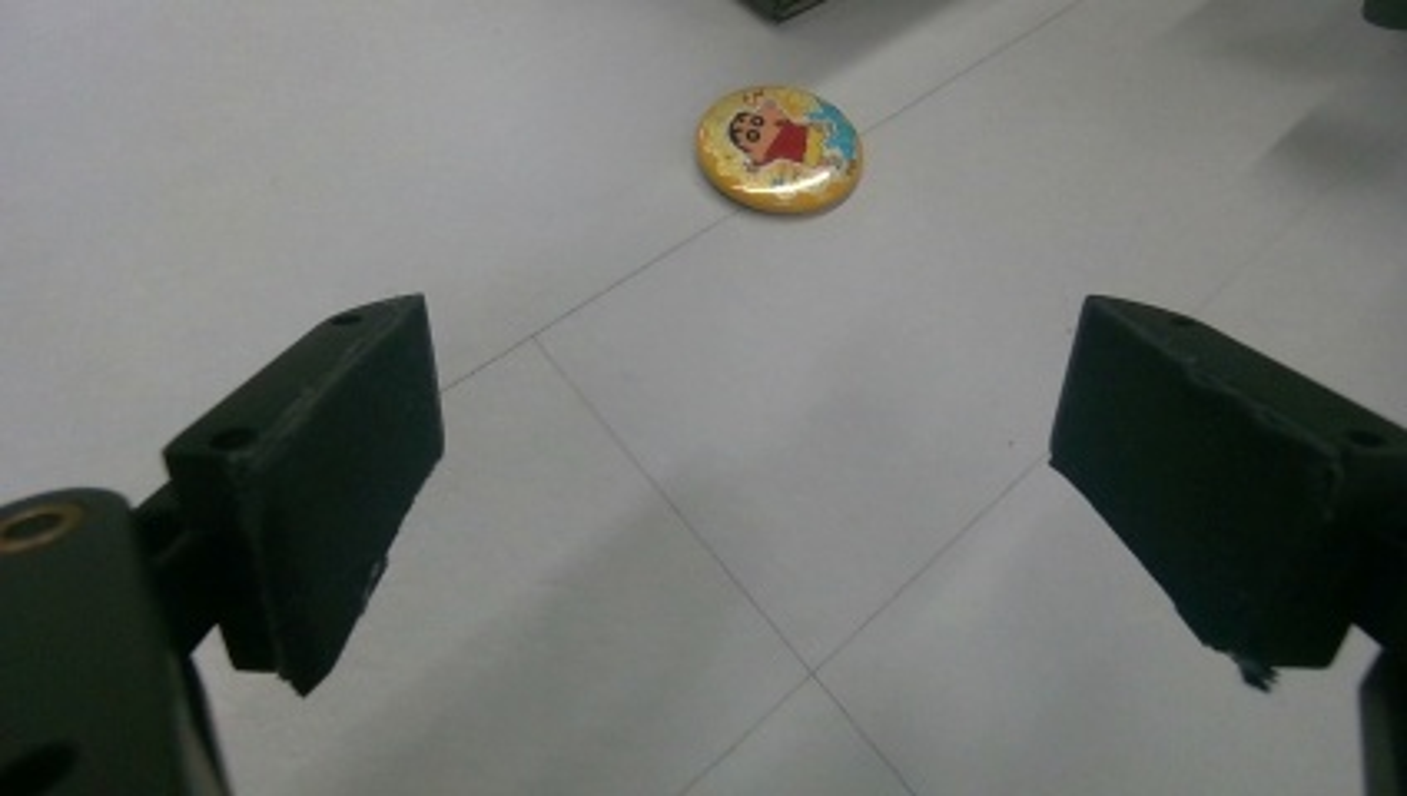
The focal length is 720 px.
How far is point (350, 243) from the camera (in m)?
0.17
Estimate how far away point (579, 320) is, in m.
0.16
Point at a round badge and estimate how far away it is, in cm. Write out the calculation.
Pixel: (778, 140)
Opposite edges: (698, 149), (861, 149)
Size in pixels = 861 − 698 = 163 px
Real size ≈ 4.2 cm
Depth = focal length × real size ÷ size in pixels = 720 × 4.2 ÷ 163 = 18.6 cm
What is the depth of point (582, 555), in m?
0.14
